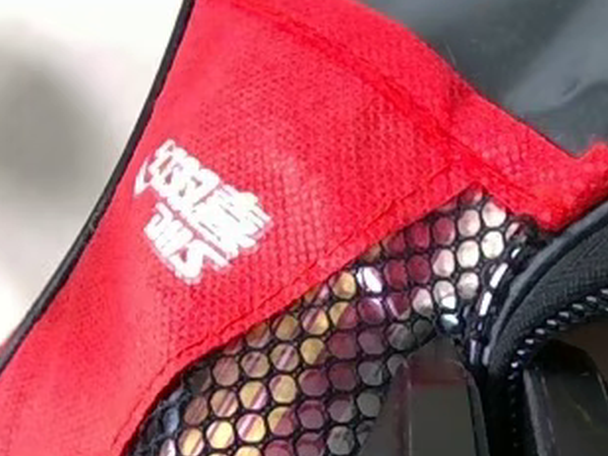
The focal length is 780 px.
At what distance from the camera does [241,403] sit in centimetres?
10.4

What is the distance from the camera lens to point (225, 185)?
11.5 cm

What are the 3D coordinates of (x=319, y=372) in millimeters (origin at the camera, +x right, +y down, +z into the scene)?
(2, 18, 98)

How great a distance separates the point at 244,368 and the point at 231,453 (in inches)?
0.44

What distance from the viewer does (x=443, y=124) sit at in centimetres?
9.7

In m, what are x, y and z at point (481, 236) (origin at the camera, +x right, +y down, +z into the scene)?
(0.021, 0.001, 0.088)

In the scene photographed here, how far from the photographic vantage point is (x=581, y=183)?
3.11 inches

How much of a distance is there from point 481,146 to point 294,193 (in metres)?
0.027

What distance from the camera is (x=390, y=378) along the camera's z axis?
0.092 meters

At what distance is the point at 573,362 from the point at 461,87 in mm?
40

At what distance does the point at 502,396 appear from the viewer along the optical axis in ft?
0.269

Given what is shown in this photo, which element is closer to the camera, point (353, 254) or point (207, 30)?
point (353, 254)

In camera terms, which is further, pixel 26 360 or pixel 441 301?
pixel 26 360

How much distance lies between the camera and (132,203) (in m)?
0.130

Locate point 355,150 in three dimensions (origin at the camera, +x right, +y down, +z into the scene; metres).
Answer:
(0.007, -0.010, 0.102)

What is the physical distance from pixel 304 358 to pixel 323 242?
15 mm

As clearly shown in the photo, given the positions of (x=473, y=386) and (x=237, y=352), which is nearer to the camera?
(x=473, y=386)

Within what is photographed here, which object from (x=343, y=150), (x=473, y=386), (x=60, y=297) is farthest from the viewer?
(x=60, y=297)

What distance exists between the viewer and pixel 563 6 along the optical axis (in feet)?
0.325

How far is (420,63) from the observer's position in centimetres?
10.4

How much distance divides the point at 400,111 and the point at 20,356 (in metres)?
0.087

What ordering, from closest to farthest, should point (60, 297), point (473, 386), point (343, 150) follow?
point (473, 386) < point (343, 150) < point (60, 297)
